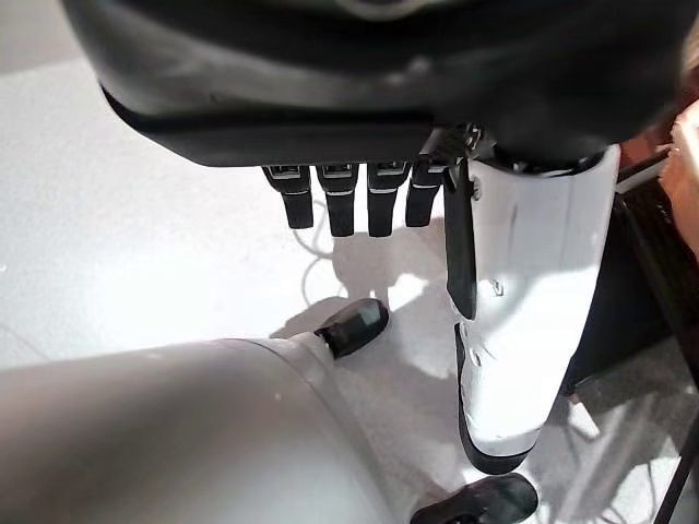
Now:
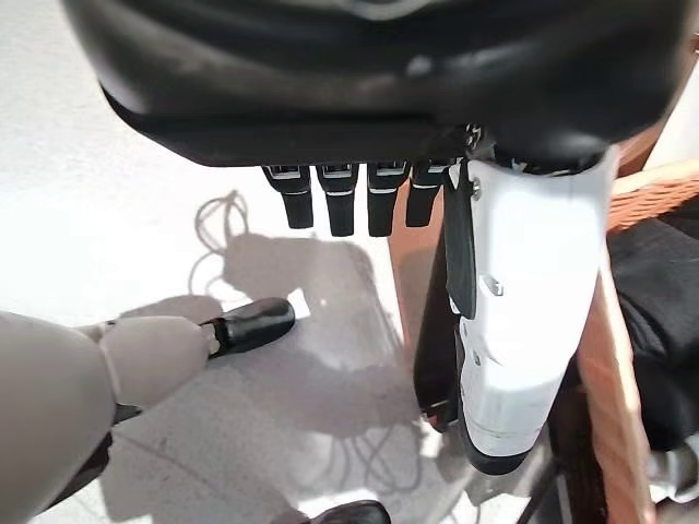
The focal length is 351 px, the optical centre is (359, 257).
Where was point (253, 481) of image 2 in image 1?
[391, 468]
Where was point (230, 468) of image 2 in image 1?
[368, 460]
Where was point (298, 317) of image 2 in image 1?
[390, 311]
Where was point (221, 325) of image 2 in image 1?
[325, 334]
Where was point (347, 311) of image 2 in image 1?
[435, 295]
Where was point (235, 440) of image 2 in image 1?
[364, 434]
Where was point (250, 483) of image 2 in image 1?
[388, 470]
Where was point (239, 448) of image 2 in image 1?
[370, 440]
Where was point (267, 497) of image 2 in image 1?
[407, 481]
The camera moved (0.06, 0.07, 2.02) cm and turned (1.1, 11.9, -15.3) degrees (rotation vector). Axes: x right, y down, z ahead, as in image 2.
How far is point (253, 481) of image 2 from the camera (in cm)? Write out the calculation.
In image 1: (391, 468)
Lens distortion: small
Without the rotation = (391, 468) rotated by (-1.1, -11.9, 15.3) degrees = (259, 473)
Disparity in y = 473 − 481 = -8 px, too small to triangulate
Depth ≈ 46.9 cm
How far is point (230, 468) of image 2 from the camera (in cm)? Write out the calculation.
In image 1: (368, 460)
Lens distortion: small
Without the rotation = (368, 460) rotated by (-1.1, -11.9, 15.3) degrees = (237, 461)
Disparity in x = 237 − 230 = 7 px, too small to triangulate
Depth ≈ 46.6 cm
